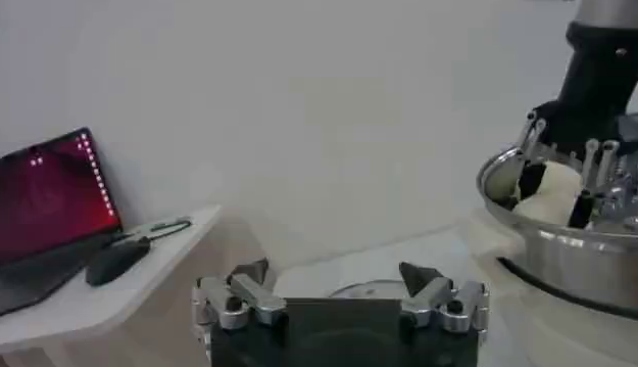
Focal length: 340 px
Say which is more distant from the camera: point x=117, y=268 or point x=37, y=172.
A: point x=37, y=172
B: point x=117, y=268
A
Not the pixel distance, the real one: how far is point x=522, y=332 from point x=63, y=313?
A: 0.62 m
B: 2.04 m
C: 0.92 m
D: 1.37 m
A
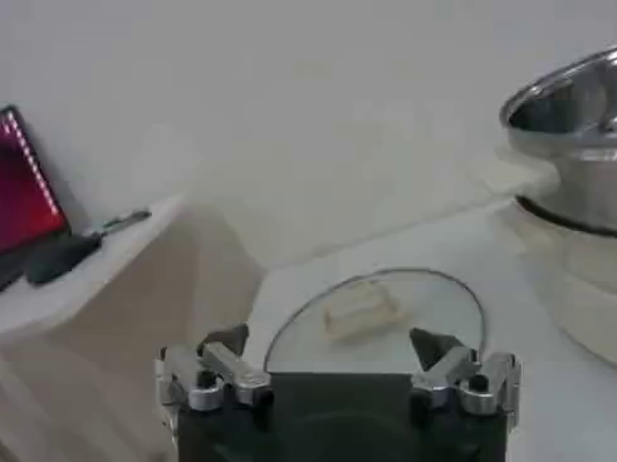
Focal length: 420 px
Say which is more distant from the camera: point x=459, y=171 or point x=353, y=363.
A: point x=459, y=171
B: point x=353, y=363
A
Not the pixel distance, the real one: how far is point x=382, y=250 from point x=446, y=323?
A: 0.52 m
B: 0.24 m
B
